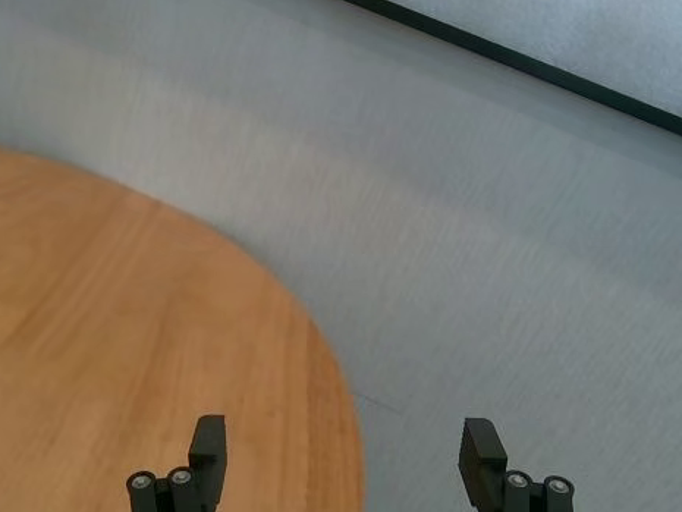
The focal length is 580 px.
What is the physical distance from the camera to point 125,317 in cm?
40.4

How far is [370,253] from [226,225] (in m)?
0.149

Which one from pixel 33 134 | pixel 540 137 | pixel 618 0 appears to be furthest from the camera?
pixel 33 134

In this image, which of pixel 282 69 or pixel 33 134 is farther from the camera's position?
pixel 33 134

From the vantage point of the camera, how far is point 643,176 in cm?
48.6

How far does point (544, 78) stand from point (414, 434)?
1.245 feet

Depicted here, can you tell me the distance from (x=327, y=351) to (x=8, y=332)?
9.03 inches

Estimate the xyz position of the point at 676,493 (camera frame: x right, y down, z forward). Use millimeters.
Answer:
(337, 239, 586)

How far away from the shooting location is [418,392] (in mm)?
607

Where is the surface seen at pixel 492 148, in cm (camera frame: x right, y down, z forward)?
(12.8, -9.1, 50.4)

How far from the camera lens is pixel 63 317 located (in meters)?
0.381

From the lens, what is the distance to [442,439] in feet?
2.036

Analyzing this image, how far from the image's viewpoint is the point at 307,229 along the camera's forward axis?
56.7 cm

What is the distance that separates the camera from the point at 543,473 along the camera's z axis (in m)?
0.611

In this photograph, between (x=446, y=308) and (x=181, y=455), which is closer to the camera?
(x=181, y=455)

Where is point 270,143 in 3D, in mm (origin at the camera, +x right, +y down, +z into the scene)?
(-66, -105, 544)

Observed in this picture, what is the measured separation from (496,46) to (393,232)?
0.183 meters

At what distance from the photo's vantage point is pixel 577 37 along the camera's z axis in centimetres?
44.4

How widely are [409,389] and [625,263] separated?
238 millimetres

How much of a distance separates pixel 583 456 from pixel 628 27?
1.327 feet

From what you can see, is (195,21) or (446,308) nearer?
(195,21)

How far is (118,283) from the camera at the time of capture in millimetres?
437

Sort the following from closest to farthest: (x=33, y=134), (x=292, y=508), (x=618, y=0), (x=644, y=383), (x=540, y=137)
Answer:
(x=292, y=508), (x=618, y=0), (x=540, y=137), (x=644, y=383), (x=33, y=134)
